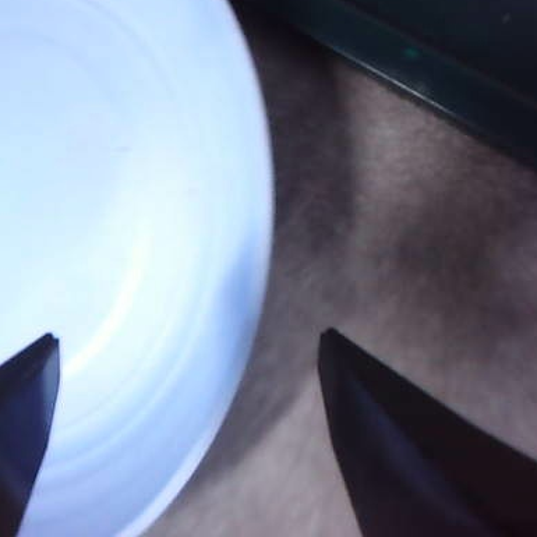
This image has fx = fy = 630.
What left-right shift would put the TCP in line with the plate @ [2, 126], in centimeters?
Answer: 5.8 cm to the left.
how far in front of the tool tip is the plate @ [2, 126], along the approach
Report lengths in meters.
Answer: 0.085 m.
